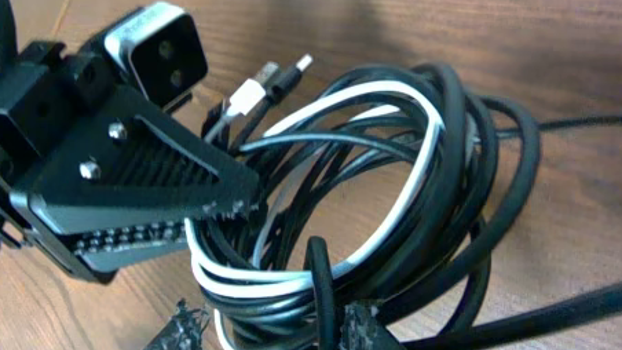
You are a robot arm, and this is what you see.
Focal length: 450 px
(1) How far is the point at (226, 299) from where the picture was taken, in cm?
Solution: About 13.4 centimetres.
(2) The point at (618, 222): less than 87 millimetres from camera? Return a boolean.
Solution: False
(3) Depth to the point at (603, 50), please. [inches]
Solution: About 8.9 inches.
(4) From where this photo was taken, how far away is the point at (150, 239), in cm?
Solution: About 17.4 centimetres.
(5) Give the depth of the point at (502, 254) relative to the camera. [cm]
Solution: About 22.3 centimetres.
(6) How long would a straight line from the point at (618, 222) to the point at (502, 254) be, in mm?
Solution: About 47 millimetres.
